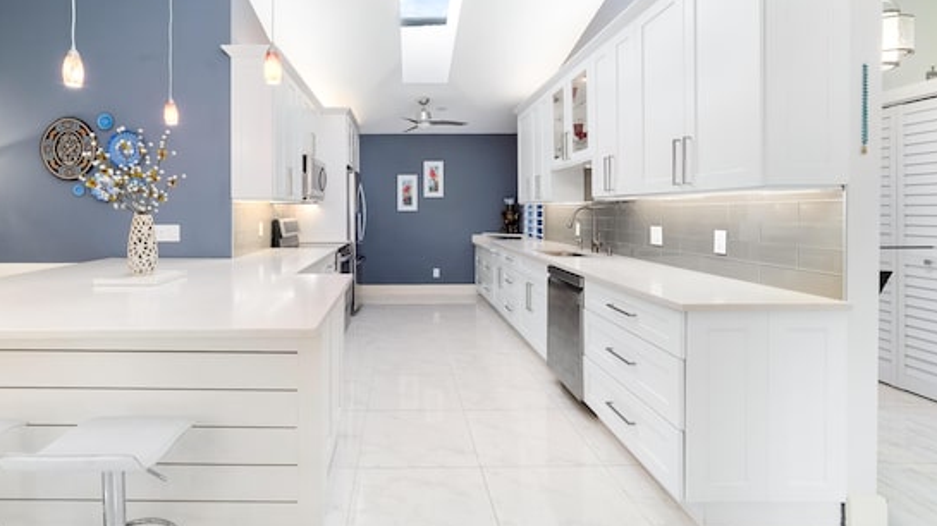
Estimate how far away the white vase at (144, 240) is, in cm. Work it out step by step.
Opposite edges: (143, 213), (142, 276)
Real size ≈ 31.2 cm
Size in pixels = sqrt((143 - 142)^2 + (276 - 213)^2) = 63 px
Focal length ≈ 520 px
Distance = focal length * real size / size in pixels = 520 * 31.2 / 63 = 257.5 cm
